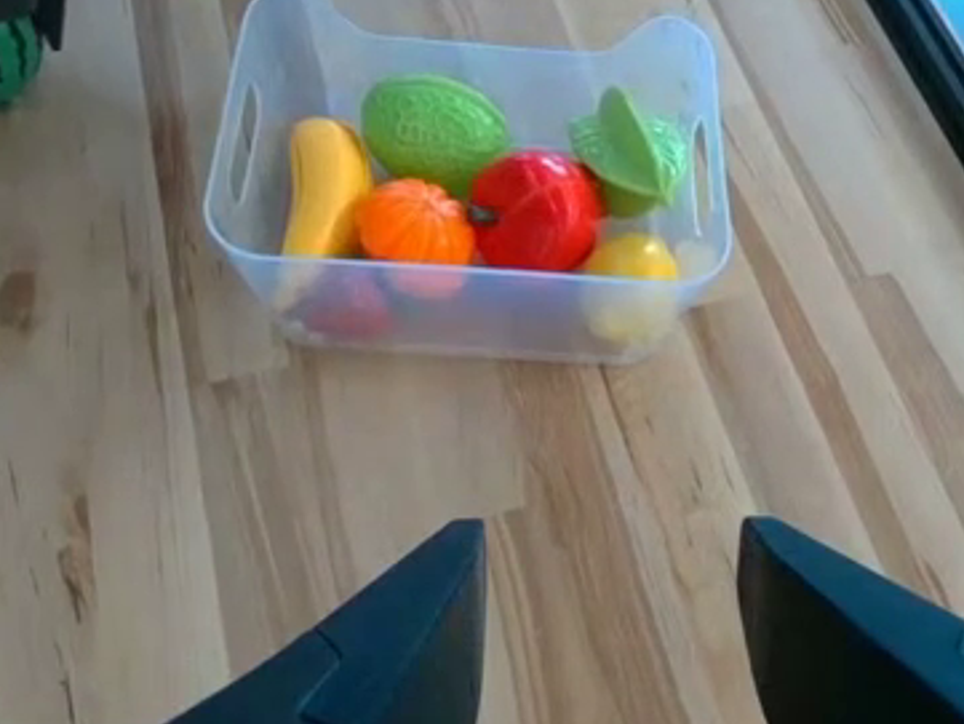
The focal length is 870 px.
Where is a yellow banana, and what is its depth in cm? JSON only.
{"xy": [321, 177], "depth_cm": 38.0}
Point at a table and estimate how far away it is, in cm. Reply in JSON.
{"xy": [46, 458], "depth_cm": 35.1}
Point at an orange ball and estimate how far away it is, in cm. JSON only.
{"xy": [417, 223], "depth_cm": 36.8}
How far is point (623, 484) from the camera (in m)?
0.372
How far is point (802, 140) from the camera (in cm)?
47.0
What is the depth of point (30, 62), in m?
0.404
